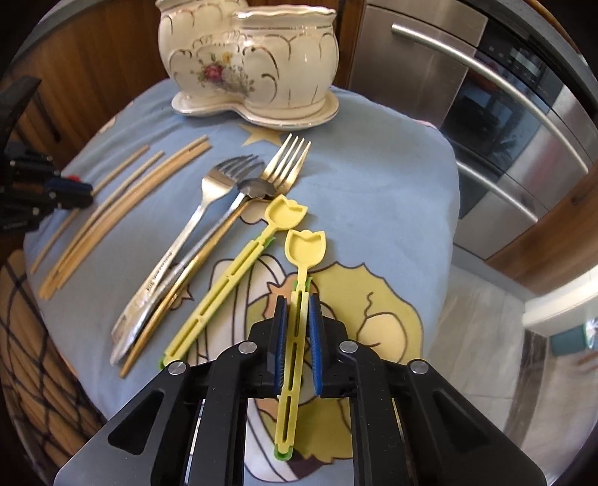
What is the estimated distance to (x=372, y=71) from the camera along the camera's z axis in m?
0.323

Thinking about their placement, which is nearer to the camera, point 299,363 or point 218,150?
point 299,363

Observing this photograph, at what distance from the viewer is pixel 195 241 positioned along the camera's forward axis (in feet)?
0.465

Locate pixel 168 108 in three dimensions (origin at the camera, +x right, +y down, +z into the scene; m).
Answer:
(-0.162, -0.170, 0.211)

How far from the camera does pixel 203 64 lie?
135mm

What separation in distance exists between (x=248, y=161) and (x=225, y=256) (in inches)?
3.10

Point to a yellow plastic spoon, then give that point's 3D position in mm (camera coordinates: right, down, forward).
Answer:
(304,246), at (3, 0, 142)

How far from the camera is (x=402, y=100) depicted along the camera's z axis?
349 mm

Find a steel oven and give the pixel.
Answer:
[504, 113]

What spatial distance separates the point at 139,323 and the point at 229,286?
64 mm

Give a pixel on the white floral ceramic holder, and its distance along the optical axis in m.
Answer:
[254,60], 0.120 m

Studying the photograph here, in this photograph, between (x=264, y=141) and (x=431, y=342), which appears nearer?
(x=431, y=342)

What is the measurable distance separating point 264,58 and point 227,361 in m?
0.176

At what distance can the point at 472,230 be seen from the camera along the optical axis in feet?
1.744

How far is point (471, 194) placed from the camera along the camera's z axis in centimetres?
43.8

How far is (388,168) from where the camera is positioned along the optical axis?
0.180m

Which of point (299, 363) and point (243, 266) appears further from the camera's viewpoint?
point (243, 266)

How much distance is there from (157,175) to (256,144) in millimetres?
92

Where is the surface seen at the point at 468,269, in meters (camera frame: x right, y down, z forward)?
(0.625, 0.083, 0.683)

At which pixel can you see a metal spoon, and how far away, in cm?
(256, 187), 15.5 cm

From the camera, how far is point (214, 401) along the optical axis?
5.1 centimetres
